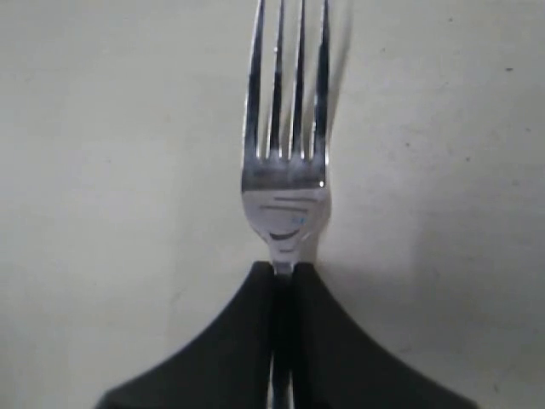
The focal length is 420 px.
- Is pixel (x=249, y=208) more remote from the camera than pixel (x=44, y=72)?
Options: Yes | No
- No
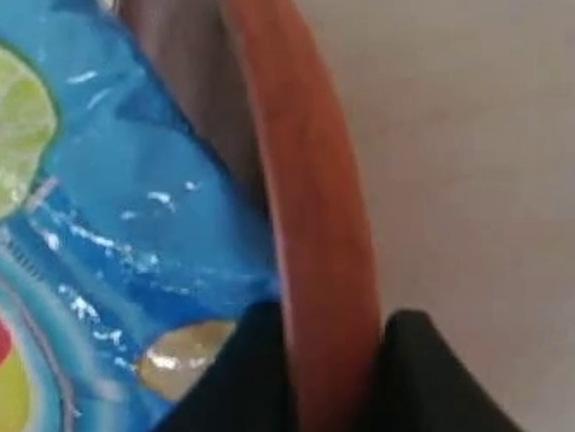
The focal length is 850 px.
- Is the plate at pixel (x=282, y=173) more remote from the camera than pixel (x=492, y=184)?
Options: Yes | No
- No
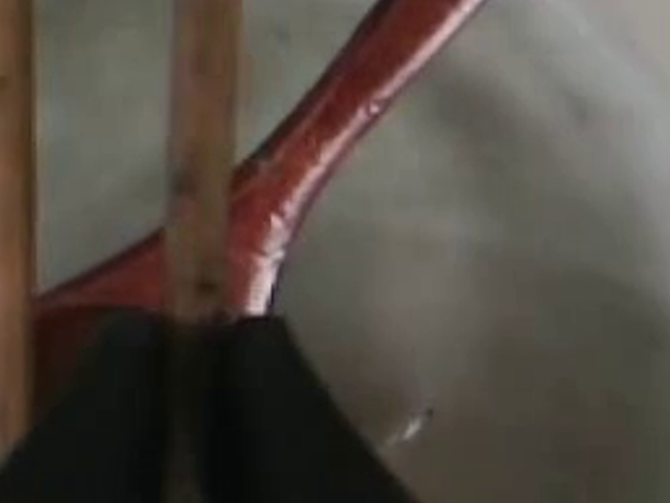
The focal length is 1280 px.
- Is pixel (x=235, y=199) more remote from the camera than pixel (x=272, y=118)?
Options: No | Yes
- No
